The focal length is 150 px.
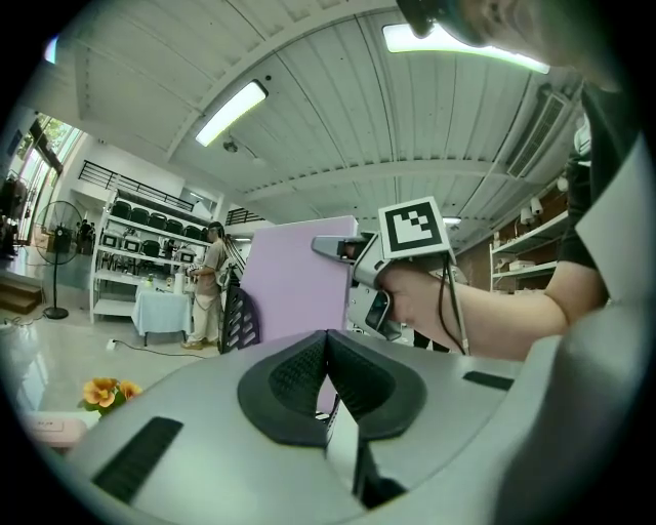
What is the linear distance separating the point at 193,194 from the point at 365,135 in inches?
319.90

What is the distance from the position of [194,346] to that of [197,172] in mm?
3065

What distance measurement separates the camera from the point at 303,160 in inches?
86.79

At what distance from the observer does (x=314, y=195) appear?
323.0 cm

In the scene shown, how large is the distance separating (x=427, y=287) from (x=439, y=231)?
0.058 m

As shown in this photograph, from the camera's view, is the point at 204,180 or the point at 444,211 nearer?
the point at 204,180

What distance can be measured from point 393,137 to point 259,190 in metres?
2.760

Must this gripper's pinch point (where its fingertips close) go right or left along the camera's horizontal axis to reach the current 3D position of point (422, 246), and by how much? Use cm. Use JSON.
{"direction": "right", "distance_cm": 8.3}

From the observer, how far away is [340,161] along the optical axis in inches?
84.92

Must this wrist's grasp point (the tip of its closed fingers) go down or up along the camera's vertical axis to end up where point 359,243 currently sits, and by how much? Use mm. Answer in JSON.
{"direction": "up", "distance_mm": 70}

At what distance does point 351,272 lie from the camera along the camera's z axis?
0.219 metres

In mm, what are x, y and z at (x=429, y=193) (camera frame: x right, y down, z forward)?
(1960, -1186, 2448)

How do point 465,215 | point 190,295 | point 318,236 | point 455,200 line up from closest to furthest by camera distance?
point 318,236, point 190,295, point 455,200, point 465,215

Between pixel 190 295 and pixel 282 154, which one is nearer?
pixel 190 295

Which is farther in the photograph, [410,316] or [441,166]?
[441,166]

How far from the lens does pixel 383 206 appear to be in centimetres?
330.9

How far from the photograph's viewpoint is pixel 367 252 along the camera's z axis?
16.7 cm

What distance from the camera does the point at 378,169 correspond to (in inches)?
80.33

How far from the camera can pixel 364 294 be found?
17.5 cm

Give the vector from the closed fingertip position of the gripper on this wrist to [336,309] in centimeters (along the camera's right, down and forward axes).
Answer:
(0.8, 2.0, 9.9)

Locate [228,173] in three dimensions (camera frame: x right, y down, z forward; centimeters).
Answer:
(-193.4, -165.3, 256.7)

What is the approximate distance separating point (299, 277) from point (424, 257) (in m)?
0.180

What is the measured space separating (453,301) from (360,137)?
7.260ft

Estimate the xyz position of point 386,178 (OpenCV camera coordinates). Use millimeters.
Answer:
(1054, -1328, 2374)

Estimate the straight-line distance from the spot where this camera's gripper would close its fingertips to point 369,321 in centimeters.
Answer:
7.4

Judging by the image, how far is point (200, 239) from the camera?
2.257 meters

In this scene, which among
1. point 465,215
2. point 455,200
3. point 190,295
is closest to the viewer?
point 190,295
